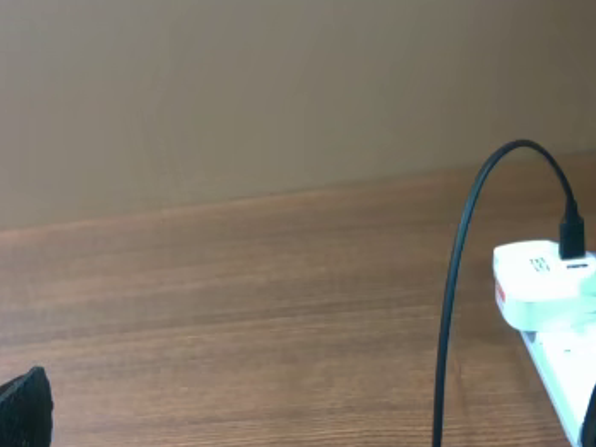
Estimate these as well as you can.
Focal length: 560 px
Question: Point (x=144, y=55) or point (x=490, y=367): which one is farther away from the camera?
Answer: point (x=144, y=55)

Question: How far away from the viewer does point (x=11, y=99) sit?
Answer: 60 cm

Question: Estimate how far point (x=376, y=185) lies from point (x=183, y=241) in the physical scene.
Answer: 22 cm

